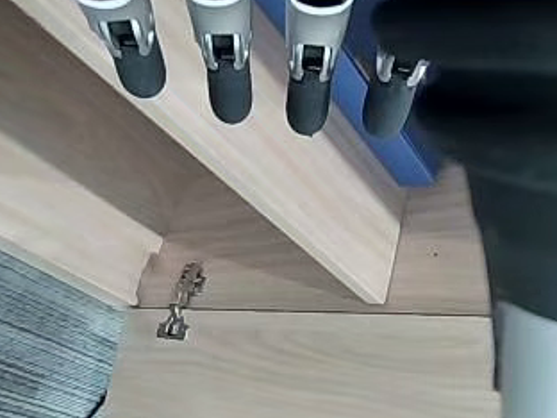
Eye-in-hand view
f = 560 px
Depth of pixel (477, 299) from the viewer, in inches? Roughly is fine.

19 inches

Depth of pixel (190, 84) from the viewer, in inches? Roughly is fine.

15 inches

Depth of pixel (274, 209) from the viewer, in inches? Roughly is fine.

17 inches

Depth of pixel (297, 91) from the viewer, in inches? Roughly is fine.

7 inches

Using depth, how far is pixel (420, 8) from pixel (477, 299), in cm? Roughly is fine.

46 centimeters

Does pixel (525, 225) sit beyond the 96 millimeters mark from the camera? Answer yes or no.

no

